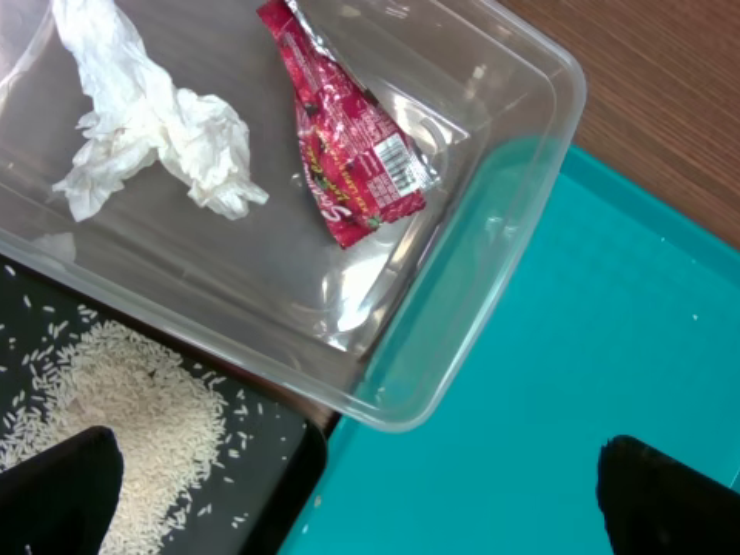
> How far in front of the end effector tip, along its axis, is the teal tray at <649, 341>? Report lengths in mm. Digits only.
226
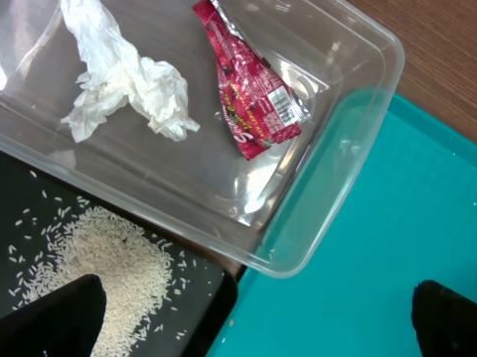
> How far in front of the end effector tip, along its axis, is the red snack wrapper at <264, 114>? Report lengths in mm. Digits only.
211
